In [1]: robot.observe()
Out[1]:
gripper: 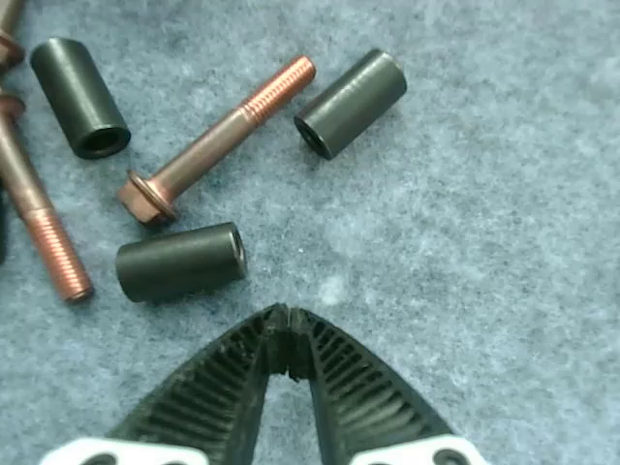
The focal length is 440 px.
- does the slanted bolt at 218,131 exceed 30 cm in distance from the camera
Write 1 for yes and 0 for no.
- 0
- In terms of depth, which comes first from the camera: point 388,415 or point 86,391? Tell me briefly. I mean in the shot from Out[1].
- Going with point 388,415.
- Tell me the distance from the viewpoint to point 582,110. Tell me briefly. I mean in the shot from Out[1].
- Around 14.7 cm.
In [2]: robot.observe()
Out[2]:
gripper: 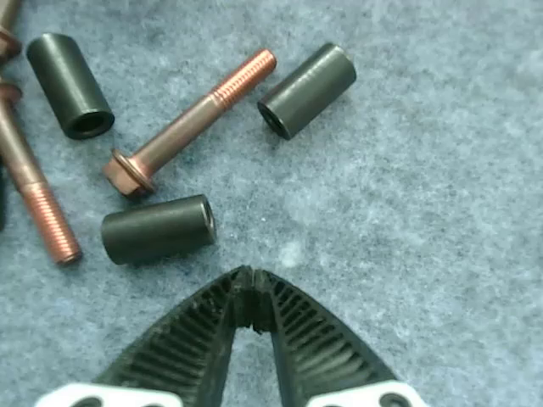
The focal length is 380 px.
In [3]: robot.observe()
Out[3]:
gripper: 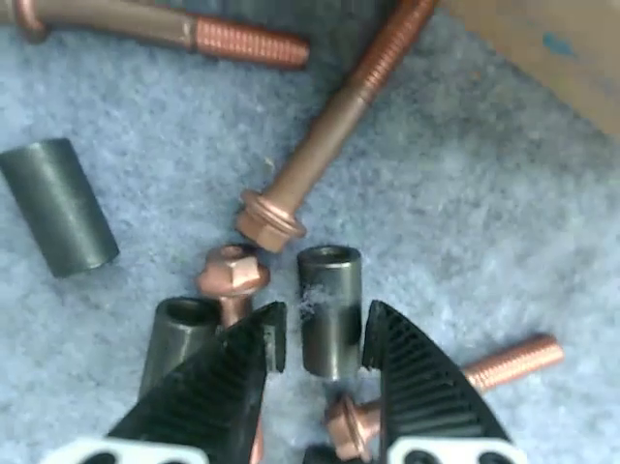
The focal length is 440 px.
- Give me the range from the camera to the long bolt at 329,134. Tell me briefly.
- Estimated at 11.2 cm.
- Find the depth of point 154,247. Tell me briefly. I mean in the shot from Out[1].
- Approximately 12.5 cm.
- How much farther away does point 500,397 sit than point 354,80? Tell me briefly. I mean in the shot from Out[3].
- Just about 3.0 cm.
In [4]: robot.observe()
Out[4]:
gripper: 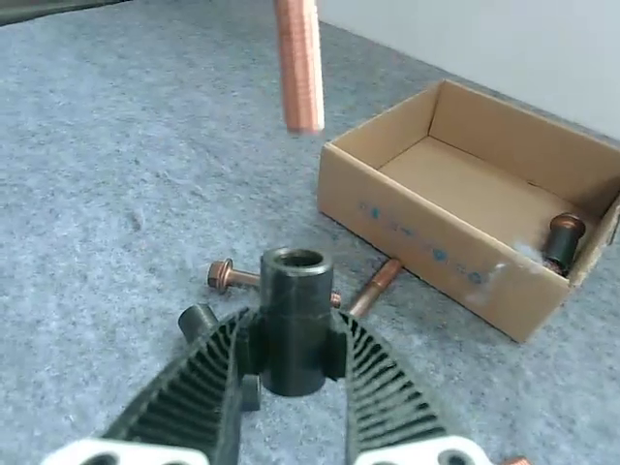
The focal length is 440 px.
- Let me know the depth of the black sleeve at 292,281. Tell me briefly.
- Estimated at 10.4 cm.
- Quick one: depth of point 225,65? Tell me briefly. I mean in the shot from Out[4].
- Somewhere near 46.6 cm.
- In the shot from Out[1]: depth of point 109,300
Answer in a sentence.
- That's 13.6 cm.
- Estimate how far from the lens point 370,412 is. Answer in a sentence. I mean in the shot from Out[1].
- The camera is 8.6 cm from point 370,412.
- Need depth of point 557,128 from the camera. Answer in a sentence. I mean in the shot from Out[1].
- The depth is 14.6 cm.
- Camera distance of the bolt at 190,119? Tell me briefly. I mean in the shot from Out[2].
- Roughly 13.6 cm.
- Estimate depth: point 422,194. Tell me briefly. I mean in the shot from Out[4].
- About 32.0 cm.
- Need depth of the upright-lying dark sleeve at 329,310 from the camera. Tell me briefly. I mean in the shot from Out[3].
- Somewhere near 11.6 cm.
